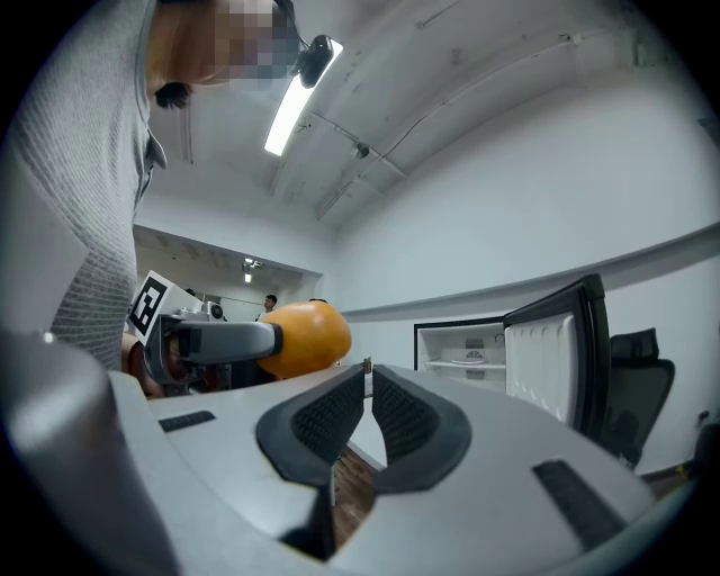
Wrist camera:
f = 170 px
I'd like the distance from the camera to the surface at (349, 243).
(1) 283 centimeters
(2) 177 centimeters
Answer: 1
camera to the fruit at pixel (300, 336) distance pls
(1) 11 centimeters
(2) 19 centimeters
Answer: 1
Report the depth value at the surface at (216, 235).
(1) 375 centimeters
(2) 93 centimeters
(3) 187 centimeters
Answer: 3
